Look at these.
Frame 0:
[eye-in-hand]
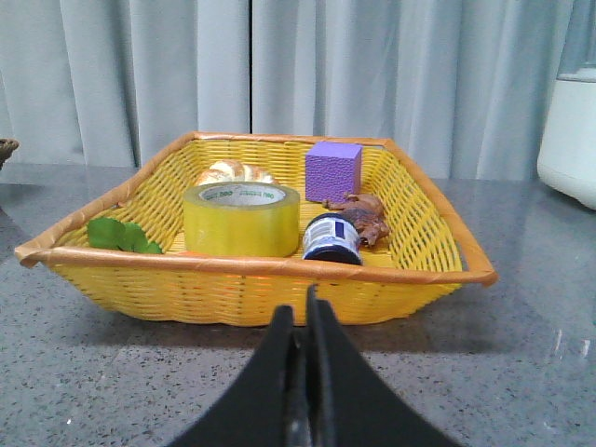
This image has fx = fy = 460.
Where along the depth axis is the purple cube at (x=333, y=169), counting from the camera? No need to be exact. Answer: About 54 centimeters.
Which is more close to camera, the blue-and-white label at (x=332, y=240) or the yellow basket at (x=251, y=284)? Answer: The yellow basket.
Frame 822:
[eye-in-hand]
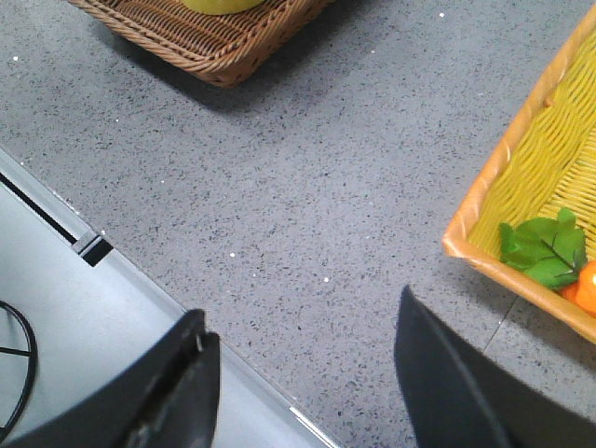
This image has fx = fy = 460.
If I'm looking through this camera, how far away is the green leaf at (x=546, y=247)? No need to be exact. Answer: About 27 centimeters.
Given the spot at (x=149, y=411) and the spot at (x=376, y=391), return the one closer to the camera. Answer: The spot at (x=149, y=411).
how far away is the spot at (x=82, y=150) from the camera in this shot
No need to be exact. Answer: About 41 centimeters.
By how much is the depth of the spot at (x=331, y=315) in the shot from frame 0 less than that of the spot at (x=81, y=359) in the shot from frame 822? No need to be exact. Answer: 112 centimeters.
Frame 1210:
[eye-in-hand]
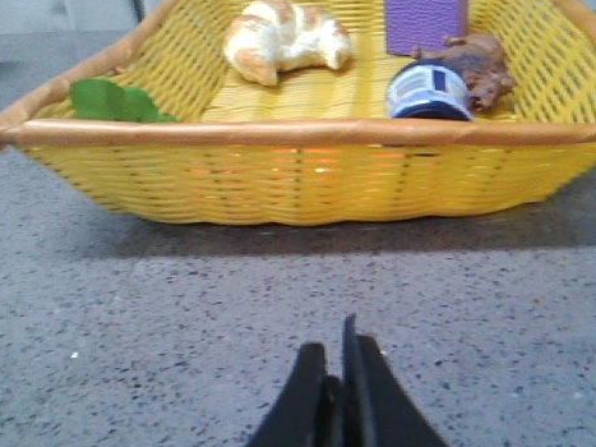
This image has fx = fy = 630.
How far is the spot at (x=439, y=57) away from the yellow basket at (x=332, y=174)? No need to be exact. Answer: About 21 centimeters.
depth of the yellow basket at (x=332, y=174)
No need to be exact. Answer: About 26 centimeters.
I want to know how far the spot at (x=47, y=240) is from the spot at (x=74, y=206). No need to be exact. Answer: About 4 centimeters.
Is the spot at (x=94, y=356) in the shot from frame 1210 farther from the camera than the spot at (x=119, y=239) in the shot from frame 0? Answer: No.
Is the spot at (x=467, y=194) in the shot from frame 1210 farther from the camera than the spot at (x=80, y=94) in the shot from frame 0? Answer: No.
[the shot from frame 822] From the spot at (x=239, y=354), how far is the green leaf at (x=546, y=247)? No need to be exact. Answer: About 20 centimeters.
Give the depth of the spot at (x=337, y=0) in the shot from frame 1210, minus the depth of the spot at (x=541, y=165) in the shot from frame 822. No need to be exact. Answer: 25 centimeters.
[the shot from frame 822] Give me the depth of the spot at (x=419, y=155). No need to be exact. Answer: About 38 centimeters.
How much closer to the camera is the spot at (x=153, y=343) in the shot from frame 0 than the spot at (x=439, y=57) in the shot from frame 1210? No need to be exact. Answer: 13 centimeters.
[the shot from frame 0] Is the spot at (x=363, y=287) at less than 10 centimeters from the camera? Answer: No.
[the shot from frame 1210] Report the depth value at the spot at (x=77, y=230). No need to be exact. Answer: About 33 centimeters.
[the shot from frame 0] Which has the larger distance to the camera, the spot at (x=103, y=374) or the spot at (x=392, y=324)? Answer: The spot at (x=392, y=324).
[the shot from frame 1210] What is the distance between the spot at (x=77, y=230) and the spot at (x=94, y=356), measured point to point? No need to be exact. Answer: About 11 centimeters.
